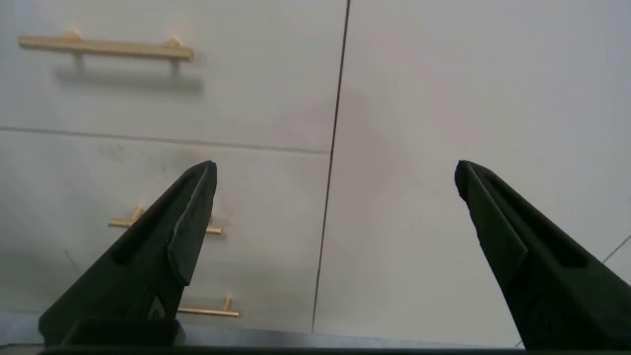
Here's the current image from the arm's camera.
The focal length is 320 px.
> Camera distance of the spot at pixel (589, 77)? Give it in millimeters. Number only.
308
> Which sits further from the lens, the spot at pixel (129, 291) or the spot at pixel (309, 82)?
spot at pixel (309, 82)
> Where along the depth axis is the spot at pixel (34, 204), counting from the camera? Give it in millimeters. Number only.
442
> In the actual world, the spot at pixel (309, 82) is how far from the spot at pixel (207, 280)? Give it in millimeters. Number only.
414
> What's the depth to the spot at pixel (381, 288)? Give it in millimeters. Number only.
571
